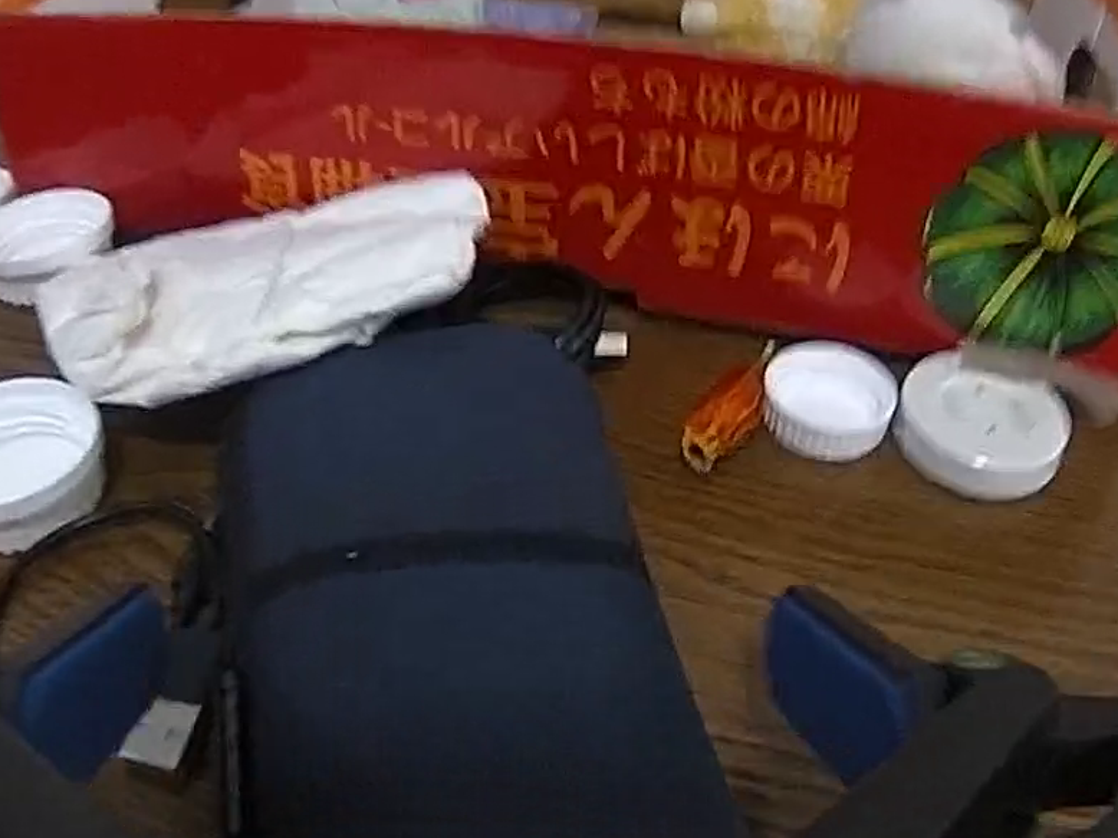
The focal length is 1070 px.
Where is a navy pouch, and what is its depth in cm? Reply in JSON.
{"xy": [457, 700], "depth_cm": 14.4}
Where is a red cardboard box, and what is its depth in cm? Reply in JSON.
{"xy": [713, 187], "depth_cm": 23.5}
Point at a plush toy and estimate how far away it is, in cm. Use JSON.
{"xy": [937, 25], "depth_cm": 25.3}
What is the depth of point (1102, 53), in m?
0.285
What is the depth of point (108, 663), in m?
0.117
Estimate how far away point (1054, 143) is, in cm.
20.0
